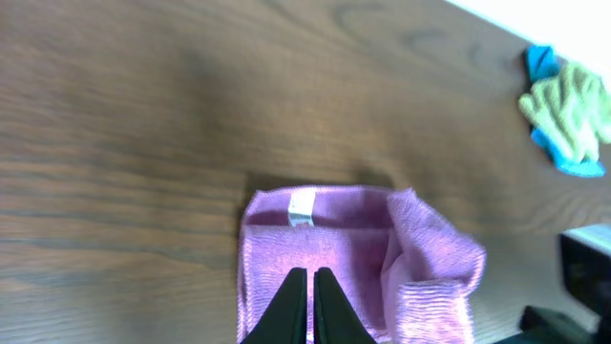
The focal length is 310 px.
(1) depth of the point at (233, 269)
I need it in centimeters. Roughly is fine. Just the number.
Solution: 21
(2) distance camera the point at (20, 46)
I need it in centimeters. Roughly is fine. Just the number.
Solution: 18
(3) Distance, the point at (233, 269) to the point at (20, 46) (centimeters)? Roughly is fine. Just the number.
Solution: 19
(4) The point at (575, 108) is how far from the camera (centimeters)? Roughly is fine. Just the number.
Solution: 46
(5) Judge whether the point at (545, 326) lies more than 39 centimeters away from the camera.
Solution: no
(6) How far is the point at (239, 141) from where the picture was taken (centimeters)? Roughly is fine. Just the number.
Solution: 24
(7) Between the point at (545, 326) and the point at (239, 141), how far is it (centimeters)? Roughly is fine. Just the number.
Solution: 23
